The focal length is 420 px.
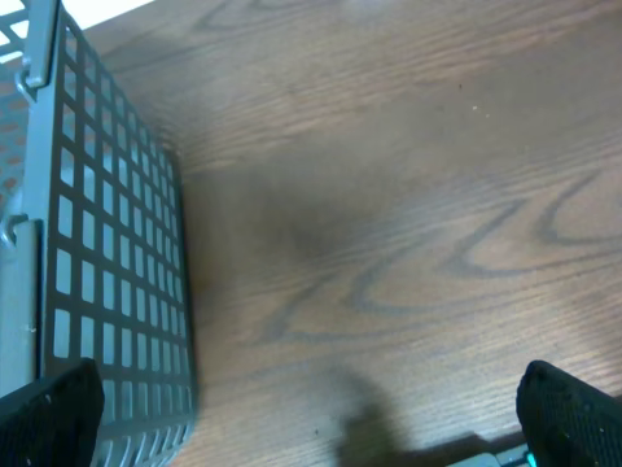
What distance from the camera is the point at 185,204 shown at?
521 millimetres

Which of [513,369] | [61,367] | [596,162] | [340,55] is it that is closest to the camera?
[61,367]

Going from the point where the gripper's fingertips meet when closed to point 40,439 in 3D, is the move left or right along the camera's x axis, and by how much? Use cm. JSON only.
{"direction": "left", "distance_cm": 4.9}

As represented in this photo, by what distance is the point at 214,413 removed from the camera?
428 mm

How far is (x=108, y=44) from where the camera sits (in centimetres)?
65.0

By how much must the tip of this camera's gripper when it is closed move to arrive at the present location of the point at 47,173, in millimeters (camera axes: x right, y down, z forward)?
(-143, -67, 133)

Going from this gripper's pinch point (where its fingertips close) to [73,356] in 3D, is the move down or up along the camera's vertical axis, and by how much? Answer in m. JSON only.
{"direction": "down", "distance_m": 0.032}

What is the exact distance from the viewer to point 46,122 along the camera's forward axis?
0.784 feet

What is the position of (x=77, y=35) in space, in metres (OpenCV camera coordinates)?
(-0.182, -0.153, 0.324)

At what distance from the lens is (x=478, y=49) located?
0.526 meters

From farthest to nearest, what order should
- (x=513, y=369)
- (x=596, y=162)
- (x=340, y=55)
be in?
1. (x=340, y=55)
2. (x=596, y=162)
3. (x=513, y=369)

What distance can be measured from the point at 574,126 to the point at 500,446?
349 millimetres

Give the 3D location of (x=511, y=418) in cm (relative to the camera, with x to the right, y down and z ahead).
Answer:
(18.2, 16.8, 38.0)

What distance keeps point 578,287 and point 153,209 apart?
0.418m

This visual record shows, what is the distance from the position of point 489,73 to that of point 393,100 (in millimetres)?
120

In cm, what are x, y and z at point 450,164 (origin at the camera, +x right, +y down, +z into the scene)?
(15.8, -7.9, 47.8)

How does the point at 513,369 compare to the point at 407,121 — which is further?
the point at 407,121

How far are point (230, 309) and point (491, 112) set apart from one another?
1.239 ft

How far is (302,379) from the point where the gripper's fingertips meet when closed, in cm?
34.9

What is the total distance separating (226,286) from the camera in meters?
0.474

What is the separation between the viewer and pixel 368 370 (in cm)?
41.7

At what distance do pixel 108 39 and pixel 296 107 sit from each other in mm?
348

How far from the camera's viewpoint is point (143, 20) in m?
0.656

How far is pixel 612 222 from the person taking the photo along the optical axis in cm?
42.5

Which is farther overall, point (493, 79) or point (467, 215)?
point (493, 79)

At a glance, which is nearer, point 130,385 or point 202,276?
point 130,385

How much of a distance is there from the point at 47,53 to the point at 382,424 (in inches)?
15.53
